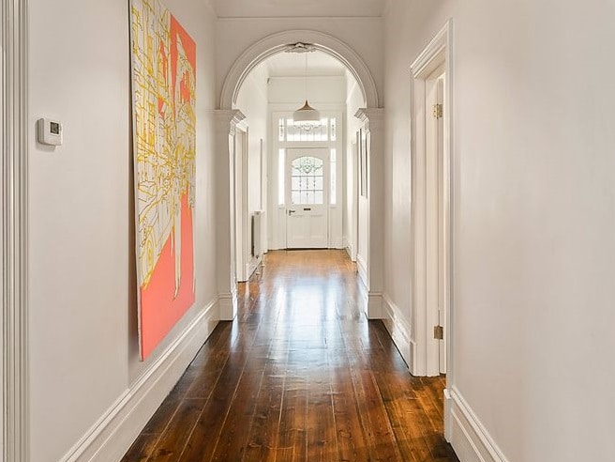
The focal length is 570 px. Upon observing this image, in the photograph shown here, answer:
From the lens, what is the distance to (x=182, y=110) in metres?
3.90

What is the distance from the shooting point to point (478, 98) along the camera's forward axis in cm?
233

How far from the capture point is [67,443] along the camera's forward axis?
2.31m

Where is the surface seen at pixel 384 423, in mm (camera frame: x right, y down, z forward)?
(436, 1048, 3185)

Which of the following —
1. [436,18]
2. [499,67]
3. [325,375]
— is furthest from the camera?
[325,375]

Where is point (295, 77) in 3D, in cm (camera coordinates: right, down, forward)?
(-20, -291, 1073)

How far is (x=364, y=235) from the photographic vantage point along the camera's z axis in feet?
25.2

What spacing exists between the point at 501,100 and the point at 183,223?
8.07ft

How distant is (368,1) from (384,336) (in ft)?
9.97

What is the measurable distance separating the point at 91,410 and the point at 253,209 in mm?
6623

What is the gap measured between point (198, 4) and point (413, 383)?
3.29 metres

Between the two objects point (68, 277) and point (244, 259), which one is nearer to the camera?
point (68, 277)

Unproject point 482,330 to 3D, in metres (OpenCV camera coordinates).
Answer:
(0.73, 0.41, 2.33)

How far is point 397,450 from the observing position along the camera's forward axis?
113 inches

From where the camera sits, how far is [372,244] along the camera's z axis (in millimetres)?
5446

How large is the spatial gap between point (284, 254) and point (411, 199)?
6876 millimetres

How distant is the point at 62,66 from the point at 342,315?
3.98 meters

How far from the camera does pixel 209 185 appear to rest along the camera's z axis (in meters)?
5.10

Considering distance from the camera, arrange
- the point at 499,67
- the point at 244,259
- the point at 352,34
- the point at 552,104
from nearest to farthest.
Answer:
the point at 552,104 < the point at 499,67 < the point at 352,34 < the point at 244,259

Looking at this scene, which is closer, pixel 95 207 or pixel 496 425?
pixel 496 425

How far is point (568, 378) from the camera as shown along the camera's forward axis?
1520 millimetres

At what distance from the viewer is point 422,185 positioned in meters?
3.71

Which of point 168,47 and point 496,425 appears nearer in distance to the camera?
point 496,425
